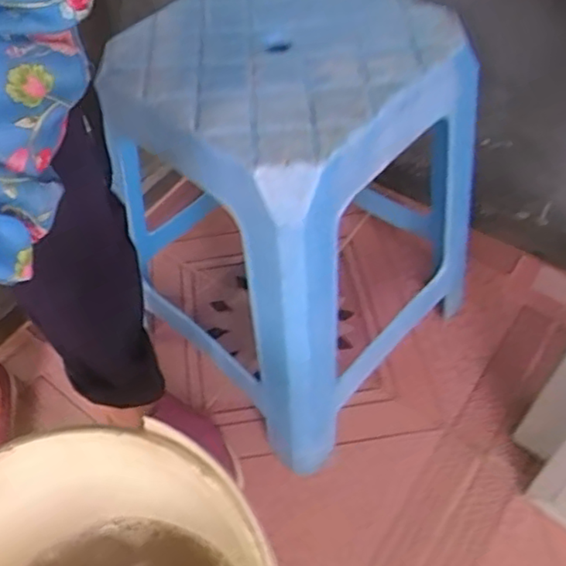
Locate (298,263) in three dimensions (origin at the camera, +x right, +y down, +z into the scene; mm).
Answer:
(12, -16, 505)

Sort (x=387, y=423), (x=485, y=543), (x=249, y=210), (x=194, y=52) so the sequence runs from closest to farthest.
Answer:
(x=249, y=210) < (x=194, y=52) < (x=485, y=543) < (x=387, y=423)

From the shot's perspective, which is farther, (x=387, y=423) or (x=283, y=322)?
(x=387, y=423)

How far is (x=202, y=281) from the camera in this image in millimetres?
910

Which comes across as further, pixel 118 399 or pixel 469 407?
pixel 469 407

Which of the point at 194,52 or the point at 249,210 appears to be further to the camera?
the point at 194,52

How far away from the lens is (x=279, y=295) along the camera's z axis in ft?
1.760

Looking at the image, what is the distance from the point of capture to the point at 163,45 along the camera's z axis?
54.7 centimetres

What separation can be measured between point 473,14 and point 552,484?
0.513 metres

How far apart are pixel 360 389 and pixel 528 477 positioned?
20.4 cm

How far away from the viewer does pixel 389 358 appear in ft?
2.724

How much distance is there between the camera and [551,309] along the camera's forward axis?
2.768 ft

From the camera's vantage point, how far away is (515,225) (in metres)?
0.873

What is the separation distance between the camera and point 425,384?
81.3 centimetres

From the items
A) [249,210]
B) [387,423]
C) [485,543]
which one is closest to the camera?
[249,210]

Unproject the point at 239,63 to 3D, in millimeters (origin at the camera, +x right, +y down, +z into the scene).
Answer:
(-38, -193, 530)

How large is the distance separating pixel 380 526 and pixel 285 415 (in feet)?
0.563

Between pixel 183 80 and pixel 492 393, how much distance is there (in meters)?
0.537

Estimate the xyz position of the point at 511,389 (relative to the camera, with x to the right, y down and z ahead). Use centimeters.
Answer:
(27.5, 12.6, 79.8)

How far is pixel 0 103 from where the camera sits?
271mm

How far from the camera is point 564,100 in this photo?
66.9cm

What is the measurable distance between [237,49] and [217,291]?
1.409 ft

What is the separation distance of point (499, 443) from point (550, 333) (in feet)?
0.536
